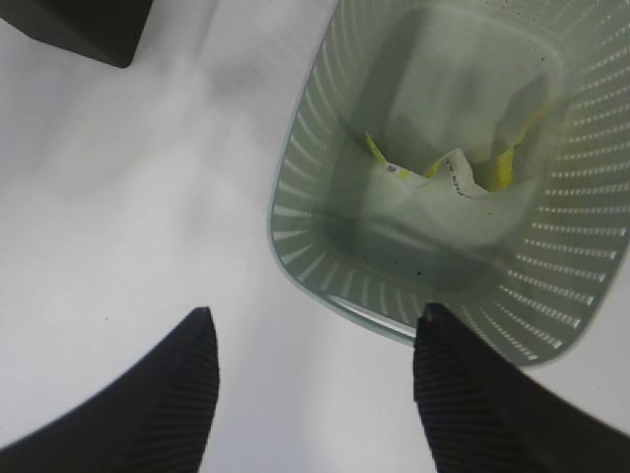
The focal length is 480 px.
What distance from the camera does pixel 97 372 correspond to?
307 millimetres

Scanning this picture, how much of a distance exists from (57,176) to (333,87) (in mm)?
190

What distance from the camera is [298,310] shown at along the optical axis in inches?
11.89

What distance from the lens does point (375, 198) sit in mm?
300

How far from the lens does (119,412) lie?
0.075 metres

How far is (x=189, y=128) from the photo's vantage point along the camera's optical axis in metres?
0.312

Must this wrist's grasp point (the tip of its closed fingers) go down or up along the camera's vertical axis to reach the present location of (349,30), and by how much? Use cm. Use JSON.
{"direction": "up", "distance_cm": 12.4}

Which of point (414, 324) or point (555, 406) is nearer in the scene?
point (555, 406)

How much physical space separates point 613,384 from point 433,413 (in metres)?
0.246

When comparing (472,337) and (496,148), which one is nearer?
(472,337)

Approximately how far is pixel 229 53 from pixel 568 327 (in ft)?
0.809

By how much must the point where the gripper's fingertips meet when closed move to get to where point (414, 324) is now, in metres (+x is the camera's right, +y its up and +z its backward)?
(0.047, -0.024, -0.104)

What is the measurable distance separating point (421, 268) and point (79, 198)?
223mm

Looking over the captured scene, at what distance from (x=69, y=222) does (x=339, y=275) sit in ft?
0.594

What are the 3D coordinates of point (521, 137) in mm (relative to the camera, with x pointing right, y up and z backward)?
(122, 48, -289)

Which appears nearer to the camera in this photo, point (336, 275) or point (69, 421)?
point (69, 421)

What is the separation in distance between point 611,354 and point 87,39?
1.162 ft

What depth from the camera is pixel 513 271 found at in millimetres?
281

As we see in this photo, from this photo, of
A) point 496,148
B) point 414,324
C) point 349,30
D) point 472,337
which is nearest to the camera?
point 472,337

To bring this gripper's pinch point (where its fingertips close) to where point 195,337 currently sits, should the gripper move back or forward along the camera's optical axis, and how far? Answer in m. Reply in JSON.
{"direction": "back", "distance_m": 0.021}

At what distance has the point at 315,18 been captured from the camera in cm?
31.0

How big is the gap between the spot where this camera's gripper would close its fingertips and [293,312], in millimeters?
185

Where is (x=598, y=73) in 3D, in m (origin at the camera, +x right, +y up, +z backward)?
(0.153, 0.078, -0.265)

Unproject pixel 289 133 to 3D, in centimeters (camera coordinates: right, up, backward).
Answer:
(-1.2, 3.8, -21.9)

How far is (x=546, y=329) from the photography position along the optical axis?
21.8 cm

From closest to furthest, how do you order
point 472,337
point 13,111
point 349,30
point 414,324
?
point 472,337 → point 414,324 → point 349,30 → point 13,111

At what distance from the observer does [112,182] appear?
0.313 metres
